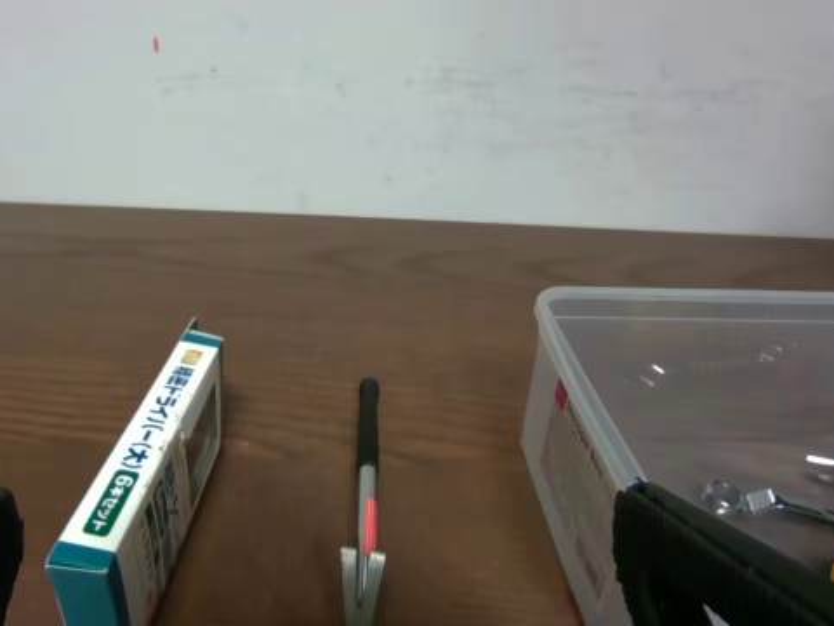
**Question:** How far do the arm's fingertips sit from the container at pixel (701, 385) (inches)? Number only.
**Answer:** 12

**Question:** my fingertips and the blue-and-white box at pixel (125, 494): how far apart (inches)? Number only.
**Answer:** 6

